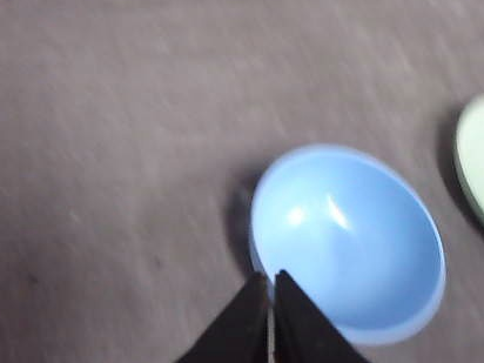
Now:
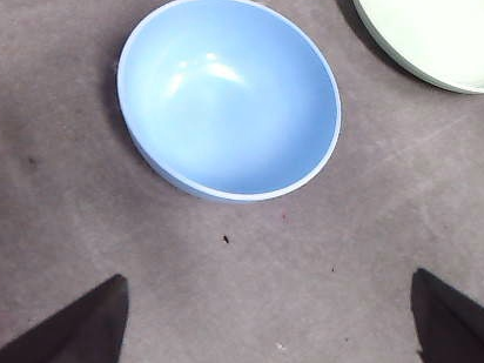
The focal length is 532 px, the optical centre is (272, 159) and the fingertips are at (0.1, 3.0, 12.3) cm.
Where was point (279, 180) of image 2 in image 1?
[381, 326]
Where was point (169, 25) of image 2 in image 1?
[301, 169]
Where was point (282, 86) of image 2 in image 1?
[390, 241]
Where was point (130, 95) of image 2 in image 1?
[259, 222]
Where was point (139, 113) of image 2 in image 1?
[264, 240]
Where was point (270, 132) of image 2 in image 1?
[374, 280]
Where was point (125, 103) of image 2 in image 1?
[255, 228]
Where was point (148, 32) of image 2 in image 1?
[283, 173]
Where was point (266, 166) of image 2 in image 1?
[371, 310]
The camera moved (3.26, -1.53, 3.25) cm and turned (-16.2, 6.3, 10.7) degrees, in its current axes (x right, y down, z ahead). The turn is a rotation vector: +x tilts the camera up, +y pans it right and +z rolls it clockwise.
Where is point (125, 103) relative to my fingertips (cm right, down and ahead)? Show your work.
In image 1: (255, 228)
Lens distortion: small
Corrected for the turn = (255, 228) rotated by (16.2, -6.3, -10.7) degrees = (195, 85)
Parallax in x = 195 - 125 = 70 px
Pixels from centre = 195 - 272 = -77 px
Depth = (focal length * move right - pixels from centre * move ahead) / parallax = (532 * 3.26 - (-77) * 3.25) / 70 = (1734.32 - (-250.25)) / 70 = 1984.57 / 70 = 28.4 cm
Right of the camera = (x - centre x) * depth / focal length = (125 - 272) * 28.4 / 532 = -7.8 cm
Down from the camera = (y - centre y) * depth / focal length = (103 - 159) * 28.4 / 532 = -3.0 cm
Offset = (right, down, depth) - fingertips = (-7.8, -3.0, 28.4) - (0.1, 3.0, 12.3) = (-7.9, -6.0, 16.1) cm
Is that point where the fingertips would close? no
